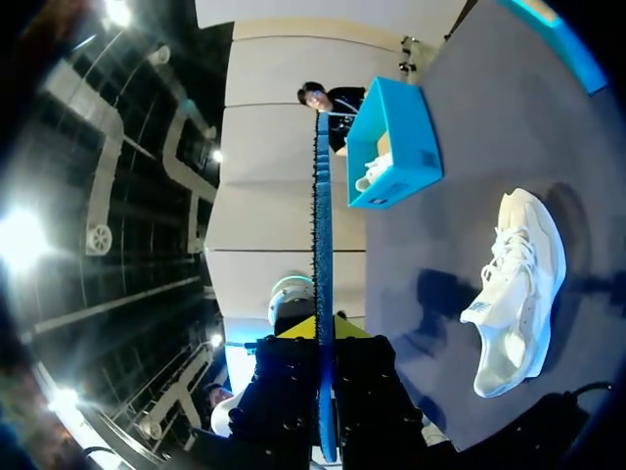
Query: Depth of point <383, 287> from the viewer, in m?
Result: 0.8
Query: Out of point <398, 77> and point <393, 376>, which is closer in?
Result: point <393, 376>
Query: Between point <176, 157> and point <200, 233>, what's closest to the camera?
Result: point <176, 157>
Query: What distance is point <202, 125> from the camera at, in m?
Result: 4.3
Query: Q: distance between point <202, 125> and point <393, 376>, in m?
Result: 6.3
